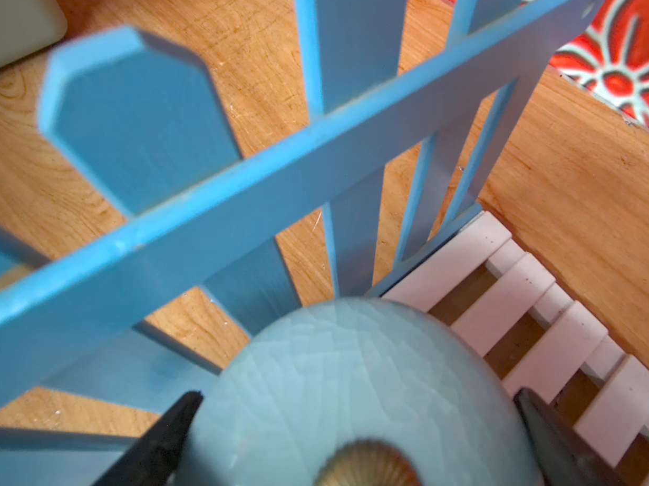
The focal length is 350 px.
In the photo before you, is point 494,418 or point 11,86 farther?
point 11,86

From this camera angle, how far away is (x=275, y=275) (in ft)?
0.345

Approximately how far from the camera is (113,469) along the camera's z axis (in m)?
0.076

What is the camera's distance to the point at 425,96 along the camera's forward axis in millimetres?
78

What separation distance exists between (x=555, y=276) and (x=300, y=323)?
0.602ft

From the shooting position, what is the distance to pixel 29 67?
297 mm

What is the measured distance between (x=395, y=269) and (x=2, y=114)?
0.306 meters

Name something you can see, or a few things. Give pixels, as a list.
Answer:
- grey-blue canister (333, 349)

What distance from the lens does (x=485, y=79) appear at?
3.52 inches

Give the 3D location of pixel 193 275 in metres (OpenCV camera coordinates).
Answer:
(-0.026, 0.006, 0.076)

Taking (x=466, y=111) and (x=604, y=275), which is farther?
(x=604, y=275)

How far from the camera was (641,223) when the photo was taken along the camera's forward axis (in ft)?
0.695

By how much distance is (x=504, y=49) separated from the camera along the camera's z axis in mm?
84

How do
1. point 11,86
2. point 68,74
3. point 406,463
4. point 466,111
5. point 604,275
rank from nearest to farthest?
point 68,74 → point 406,463 → point 466,111 → point 604,275 → point 11,86

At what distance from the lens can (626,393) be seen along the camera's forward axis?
0.158 metres

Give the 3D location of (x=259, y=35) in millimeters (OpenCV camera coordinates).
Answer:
(-56, -171, 304)

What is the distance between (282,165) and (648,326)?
0.762ft
